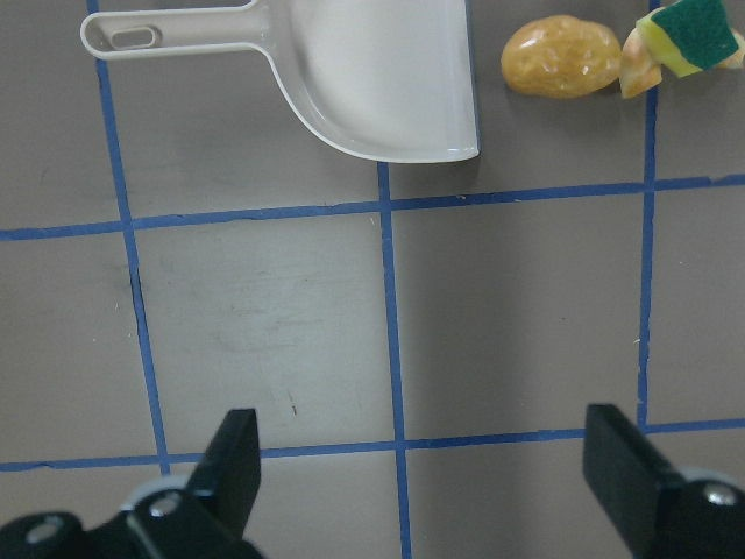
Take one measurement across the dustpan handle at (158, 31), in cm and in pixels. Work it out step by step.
True span ≈ 12.9 cm
Edges: (82, 37), (267, 24)
Apparent span = √((267 - 82)² + (37 - 24)²) = 185 px
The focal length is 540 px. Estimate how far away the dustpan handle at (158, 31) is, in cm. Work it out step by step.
Distance from the camera = focal length · true span / apparent span = 540 · 12.9 / 185 = 37.7 cm
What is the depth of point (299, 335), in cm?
51.9
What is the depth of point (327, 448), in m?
0.541
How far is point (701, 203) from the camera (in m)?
0.494
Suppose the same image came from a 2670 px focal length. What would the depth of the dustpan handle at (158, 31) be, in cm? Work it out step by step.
Distance from the camera = focal length · true span / apparent span = 2670 · 12.9 / 185 = 186.2 cm
